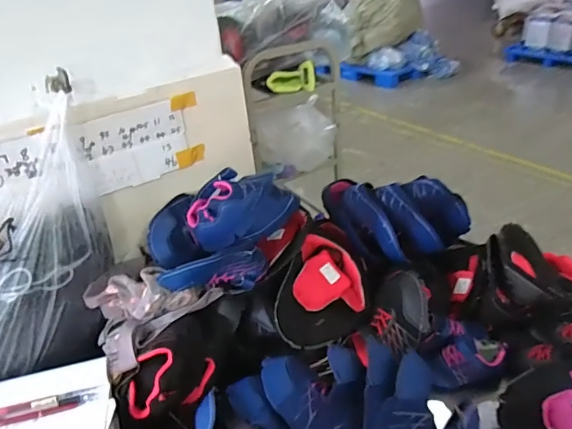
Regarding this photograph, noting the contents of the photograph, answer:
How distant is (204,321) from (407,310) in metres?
0.346

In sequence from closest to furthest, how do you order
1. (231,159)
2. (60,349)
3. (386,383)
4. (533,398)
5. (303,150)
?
(386,383), (533,398), (60,349), (231,159), (303,150)

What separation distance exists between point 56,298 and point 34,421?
17.6 centimetres

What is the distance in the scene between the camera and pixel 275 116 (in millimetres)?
1280

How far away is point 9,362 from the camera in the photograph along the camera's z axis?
2.300 feet

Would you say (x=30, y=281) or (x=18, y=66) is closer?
(x=30, y=281)

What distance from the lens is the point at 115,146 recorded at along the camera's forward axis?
806 mm

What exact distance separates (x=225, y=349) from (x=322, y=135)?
0.806 metres

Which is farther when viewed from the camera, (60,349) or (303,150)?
(303,150)

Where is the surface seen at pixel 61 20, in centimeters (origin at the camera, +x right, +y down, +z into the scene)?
(-39.1, -33.7, 81.2)

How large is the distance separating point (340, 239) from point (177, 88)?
0.429 meters

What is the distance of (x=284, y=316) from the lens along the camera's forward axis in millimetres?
772

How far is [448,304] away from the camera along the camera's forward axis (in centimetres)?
83.9

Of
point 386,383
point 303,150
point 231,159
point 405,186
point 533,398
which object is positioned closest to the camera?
point 386,383

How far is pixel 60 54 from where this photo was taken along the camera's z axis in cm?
80.8

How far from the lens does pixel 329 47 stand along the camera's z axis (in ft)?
4.228

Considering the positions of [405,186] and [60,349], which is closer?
[60,349]

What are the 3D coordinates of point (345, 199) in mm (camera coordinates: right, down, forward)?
(119, -30, 895)

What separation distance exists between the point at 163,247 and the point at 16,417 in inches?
12.92

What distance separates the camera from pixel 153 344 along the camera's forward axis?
72.1cm

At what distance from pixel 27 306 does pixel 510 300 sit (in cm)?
79.9

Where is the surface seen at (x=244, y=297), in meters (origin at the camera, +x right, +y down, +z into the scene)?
(-0.074, 0.150, 0.816)

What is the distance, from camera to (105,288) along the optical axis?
2.502ft
